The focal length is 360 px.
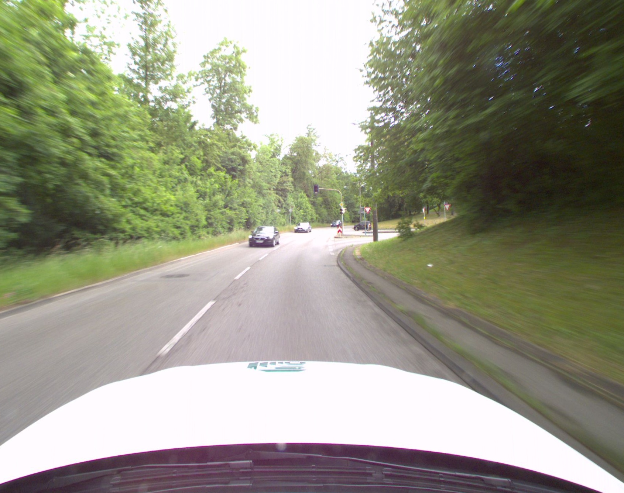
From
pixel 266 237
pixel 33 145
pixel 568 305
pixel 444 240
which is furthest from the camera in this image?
pixel 266 237

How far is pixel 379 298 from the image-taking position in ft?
24.1

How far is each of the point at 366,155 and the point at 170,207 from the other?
1031cm

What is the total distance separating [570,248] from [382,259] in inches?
248

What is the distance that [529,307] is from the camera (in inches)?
215

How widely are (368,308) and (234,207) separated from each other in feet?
77.0

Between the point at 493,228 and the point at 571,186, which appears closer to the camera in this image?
the point at 571,186

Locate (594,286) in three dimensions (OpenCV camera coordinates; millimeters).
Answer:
(3803, 519, 5420)

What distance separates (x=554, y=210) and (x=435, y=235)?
438cm

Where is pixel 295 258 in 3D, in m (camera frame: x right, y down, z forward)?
(-0.90, 0.53, 17.06)

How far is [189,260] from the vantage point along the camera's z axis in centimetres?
1542

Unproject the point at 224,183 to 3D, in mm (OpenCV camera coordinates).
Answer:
(-7230, -5089, 28279)

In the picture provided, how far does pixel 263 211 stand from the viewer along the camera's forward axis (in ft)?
121

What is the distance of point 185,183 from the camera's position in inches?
840

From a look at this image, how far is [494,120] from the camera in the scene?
279 inches

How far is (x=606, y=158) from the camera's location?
7.93m

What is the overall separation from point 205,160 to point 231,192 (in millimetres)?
3708

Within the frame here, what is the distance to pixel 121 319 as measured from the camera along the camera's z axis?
5719 mm

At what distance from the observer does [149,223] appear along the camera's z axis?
15778 millimetres

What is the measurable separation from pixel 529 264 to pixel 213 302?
6.04 meters

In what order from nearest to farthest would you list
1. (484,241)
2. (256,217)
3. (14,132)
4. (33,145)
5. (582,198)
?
(14,132)
(33,145)
(582,198)
(484,241)
(256,217)

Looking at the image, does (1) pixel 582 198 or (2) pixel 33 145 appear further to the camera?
(1) pixel 582 198
